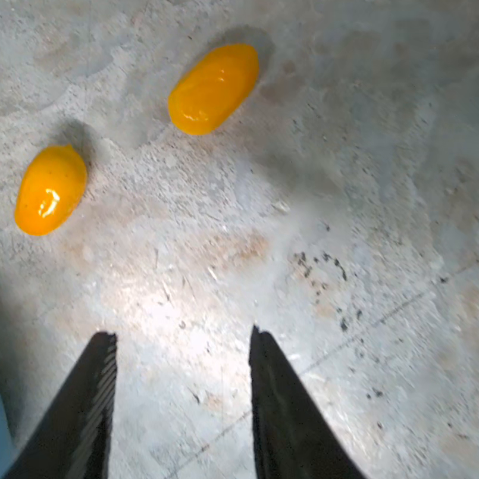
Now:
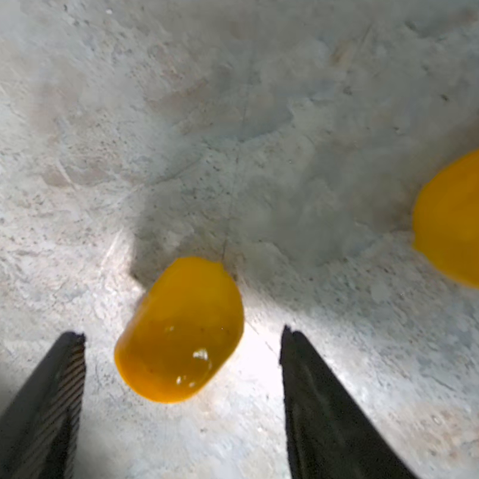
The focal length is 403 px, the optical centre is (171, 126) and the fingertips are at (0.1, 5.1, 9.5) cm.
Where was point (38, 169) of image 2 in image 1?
out of view
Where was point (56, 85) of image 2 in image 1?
out of view
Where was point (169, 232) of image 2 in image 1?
[51, 139]
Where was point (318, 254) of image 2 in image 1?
[134, 141]
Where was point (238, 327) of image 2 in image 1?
[84, 183]
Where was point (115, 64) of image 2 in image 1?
[17, 39]
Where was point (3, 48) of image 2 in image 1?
out of view
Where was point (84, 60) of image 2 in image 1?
[0, 39]
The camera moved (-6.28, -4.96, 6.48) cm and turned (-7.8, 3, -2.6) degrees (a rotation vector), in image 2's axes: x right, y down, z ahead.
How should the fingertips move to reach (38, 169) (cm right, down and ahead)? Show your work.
In image 1: out of view, so can't triangulate
Depth ≈ 11.8 cm
Right of the camera = (x - centre x) · depth / focal length = (38 - 171) · 11.8 / 403 = -3.9 cm
Down from the camera = (y - centre y) · depth / focal length = (169 - 126) · 11.8 / 403 = 1.3 cm
From the fingertips = (right, down, depth) - fingertips = (-3.9, 1.3, 11.8) - (0.1, 5.1, 9.5) = (-4.0, -3.8, 2.3) cm
Would closing now pinch that exact spot? no
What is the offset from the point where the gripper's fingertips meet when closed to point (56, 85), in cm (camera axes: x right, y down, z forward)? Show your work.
In image 1: out of view, so can't triangulate
Depth ≈ 11.4 cm
Right of the camera = (x - centre x) · depth / focal length = (56 - 171) · 11.4 / 403 = -3.3 cm
Down from the camera = (y - centre y) · depth / focal length = (85 - 126) · 11.4 / 403 = -1.2 cm
From the fingertips = (right, down, depth) - fingertips = (-3.3, -1.2, 11.4) - (0.1, 5.1, 9.5) = (-3.4, -6.3, 1.9) cm
Would closing now pinch that exact spot? no
